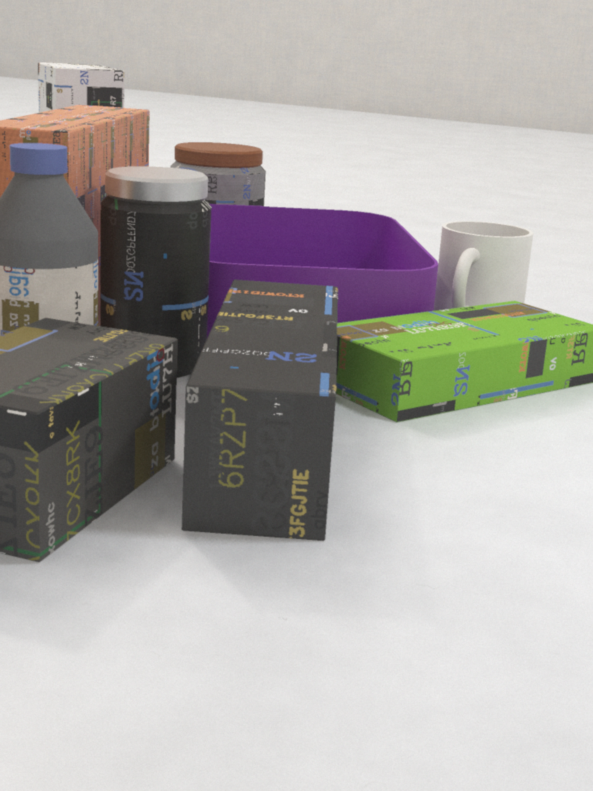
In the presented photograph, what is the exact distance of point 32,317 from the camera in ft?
1.900

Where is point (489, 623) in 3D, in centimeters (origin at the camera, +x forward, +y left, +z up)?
(42.5, -7.5, -8.9)

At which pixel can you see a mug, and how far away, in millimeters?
(482, 264), 821 millimeters

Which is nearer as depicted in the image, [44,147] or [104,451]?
[104,451]

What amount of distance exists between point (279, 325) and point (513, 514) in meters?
0.154

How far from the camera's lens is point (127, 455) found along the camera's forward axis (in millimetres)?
510

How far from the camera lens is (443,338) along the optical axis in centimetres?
68.1

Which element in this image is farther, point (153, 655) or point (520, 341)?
point (520, 341)

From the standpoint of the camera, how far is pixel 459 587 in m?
0.452

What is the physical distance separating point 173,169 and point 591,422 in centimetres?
30.7

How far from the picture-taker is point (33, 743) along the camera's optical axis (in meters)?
0.338

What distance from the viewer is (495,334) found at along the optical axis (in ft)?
2.290

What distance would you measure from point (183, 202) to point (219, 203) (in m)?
0.334

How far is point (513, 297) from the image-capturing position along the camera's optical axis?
2.738 ft

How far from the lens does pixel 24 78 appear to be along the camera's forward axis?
3941 millimetres

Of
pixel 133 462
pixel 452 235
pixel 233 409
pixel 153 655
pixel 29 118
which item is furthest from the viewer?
pixel 452 235

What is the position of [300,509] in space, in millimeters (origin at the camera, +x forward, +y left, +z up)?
(480, -2, -50)

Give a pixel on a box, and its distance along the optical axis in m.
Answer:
[262,414], 0.467 m

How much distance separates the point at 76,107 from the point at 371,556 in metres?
0.486
